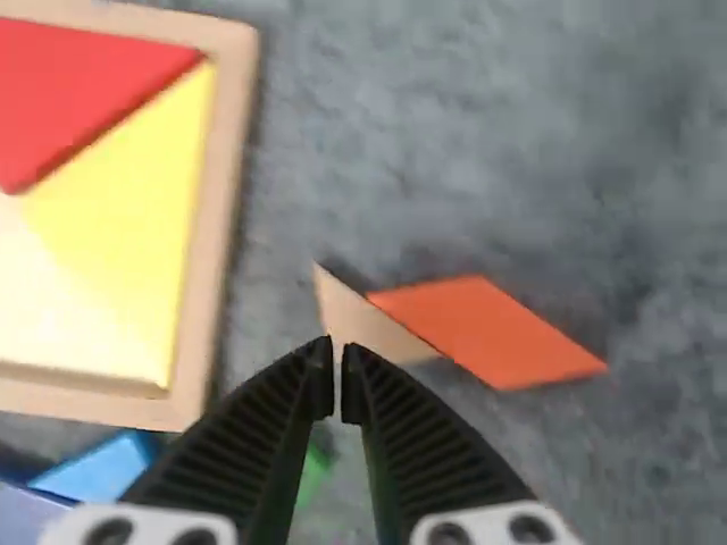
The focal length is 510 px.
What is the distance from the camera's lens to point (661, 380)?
16.2 cm

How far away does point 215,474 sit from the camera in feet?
0.27

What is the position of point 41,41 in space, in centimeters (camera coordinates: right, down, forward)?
(-9.3, -6.5, 14.3)

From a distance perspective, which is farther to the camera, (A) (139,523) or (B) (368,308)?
(B) (368,308)

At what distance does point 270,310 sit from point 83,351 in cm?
5.8

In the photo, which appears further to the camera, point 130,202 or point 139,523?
point 130,202

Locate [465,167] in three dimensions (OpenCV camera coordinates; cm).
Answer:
(2.8, -3.3, 15.8)

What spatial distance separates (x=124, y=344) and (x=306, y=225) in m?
0.07

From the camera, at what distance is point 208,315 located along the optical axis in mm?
150

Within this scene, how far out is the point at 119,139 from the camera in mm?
152

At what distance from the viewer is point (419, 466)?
0.09m

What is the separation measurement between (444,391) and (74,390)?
0.363 feet

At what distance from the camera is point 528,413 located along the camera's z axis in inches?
6.38

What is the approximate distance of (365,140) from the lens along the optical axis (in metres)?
0.16

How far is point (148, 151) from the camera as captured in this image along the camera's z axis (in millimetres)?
153

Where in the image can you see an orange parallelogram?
[483, 330]

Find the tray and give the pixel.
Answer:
(227,227)

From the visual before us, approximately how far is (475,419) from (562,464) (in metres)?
0.03
